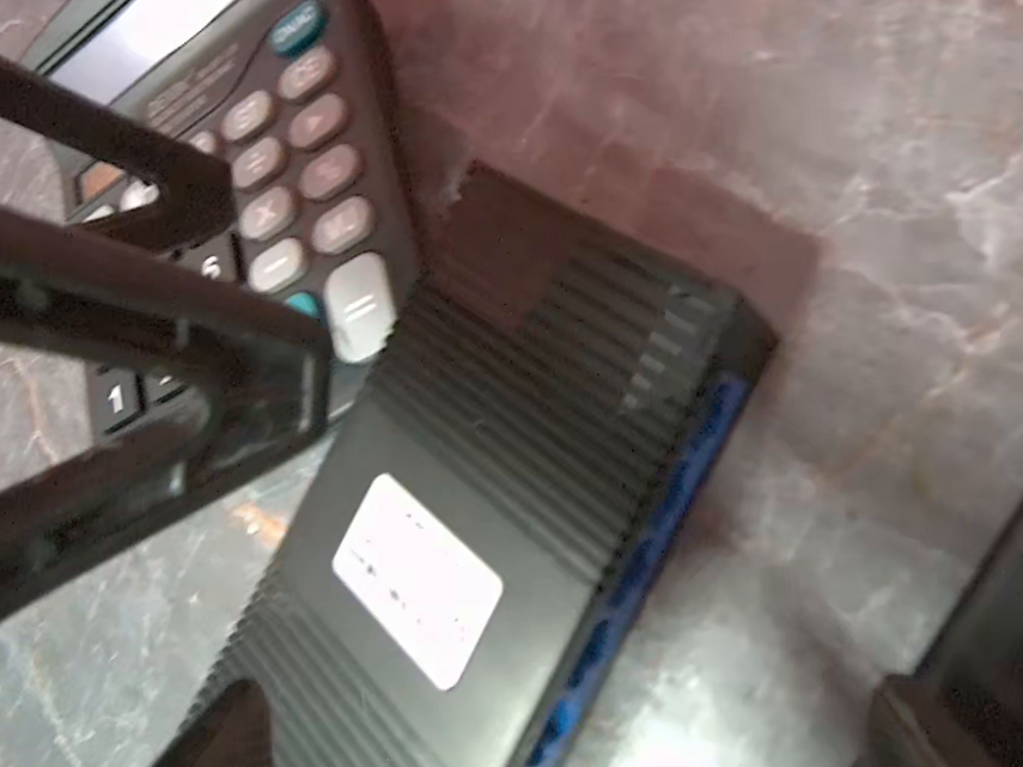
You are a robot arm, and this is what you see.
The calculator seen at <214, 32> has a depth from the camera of 22.8cm.
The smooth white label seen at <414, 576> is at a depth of 15.0cm.
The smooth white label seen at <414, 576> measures 2.1cm across.
